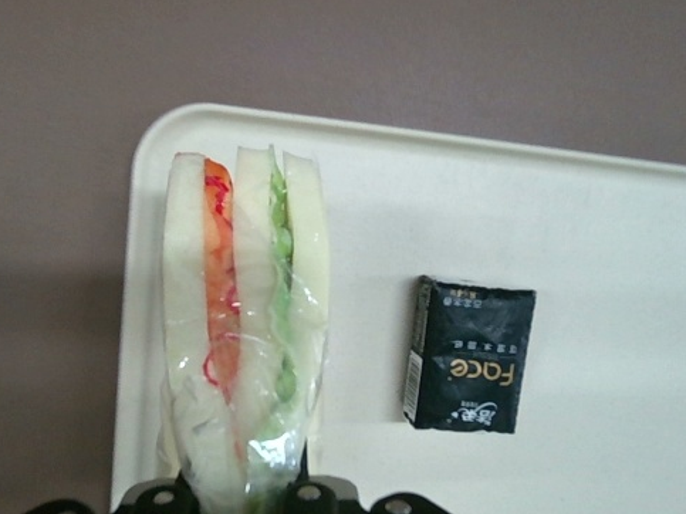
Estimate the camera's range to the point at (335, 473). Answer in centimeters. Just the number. 29.0
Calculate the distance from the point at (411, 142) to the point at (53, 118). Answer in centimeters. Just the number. 17.4
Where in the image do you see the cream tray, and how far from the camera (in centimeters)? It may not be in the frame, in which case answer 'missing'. (663, 293), 31.5cm
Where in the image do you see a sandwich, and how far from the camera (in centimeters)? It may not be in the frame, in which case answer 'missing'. (240, 350), 14.0cm
